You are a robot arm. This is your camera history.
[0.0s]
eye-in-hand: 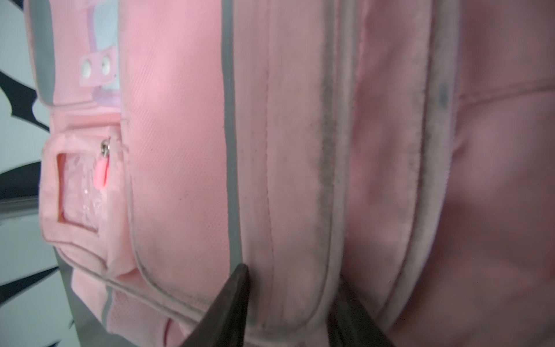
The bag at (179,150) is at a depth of 11 centimeters.
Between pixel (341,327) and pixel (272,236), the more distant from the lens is pixel (272,236).
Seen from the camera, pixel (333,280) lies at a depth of 8 centimeters.
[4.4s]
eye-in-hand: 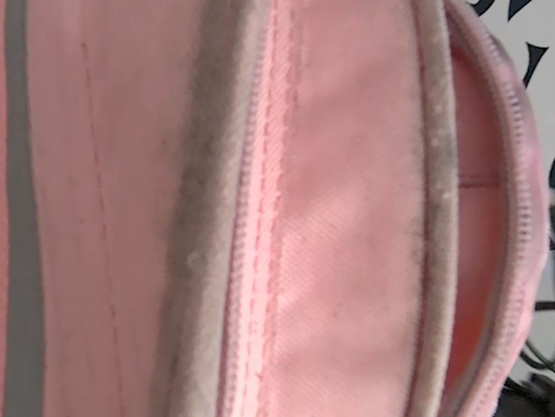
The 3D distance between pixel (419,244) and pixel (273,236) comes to 3 centimeters.
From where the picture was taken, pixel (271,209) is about 10 centimeters away.
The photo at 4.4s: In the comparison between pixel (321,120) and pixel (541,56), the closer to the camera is pixel (321,120).
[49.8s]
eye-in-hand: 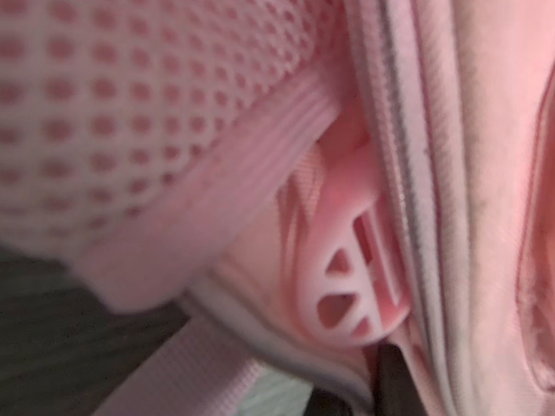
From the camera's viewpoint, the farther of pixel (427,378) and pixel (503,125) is pixel (427,378).
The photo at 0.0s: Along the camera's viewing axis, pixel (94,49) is 14 centimeters out.
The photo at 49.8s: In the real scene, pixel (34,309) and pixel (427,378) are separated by 8 centimeters, point to point.
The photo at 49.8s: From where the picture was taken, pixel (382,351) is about 9 centimeters away.
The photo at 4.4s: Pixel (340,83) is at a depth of 12 centimeters.
